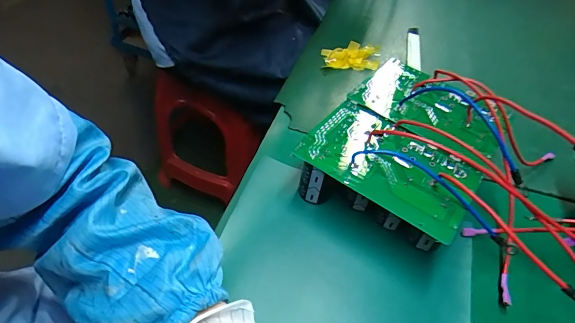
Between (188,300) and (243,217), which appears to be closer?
(188,300)

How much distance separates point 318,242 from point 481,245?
0.534ft

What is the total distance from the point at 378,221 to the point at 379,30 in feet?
1.373

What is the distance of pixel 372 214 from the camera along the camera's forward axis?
15.05 inches

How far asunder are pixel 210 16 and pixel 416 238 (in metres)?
0.619

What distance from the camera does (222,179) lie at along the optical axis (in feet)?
3.688

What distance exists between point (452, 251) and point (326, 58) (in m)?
0.332

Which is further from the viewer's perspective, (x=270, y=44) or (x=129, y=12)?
(x=129, y=12)

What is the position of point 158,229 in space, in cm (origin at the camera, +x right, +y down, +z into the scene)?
(-10.1, 5.3, 29.8)

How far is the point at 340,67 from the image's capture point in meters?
0.557

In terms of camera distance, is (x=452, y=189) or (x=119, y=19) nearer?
(x=452, y=189)

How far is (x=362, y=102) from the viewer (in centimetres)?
42.5

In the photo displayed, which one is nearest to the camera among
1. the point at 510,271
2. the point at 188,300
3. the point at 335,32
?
the point at 188,300

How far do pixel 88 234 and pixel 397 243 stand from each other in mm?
268

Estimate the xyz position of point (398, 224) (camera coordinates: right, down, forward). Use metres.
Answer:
(0.106, 0.061, 0.365)

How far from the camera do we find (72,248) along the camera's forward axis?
0.274 meters

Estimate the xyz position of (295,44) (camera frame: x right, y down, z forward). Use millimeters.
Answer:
(18, -251, 812)

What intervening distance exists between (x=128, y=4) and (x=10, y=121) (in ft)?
4.724

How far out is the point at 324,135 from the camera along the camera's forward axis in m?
0.379

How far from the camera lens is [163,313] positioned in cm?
24.8

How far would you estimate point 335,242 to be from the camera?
0.369 meters

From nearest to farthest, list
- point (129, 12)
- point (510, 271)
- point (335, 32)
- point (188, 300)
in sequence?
1. point (188, 300)
2. point (510, 271)
3. point (335, 32)
4. point (129, 12)

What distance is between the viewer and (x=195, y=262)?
27.9 centimetres
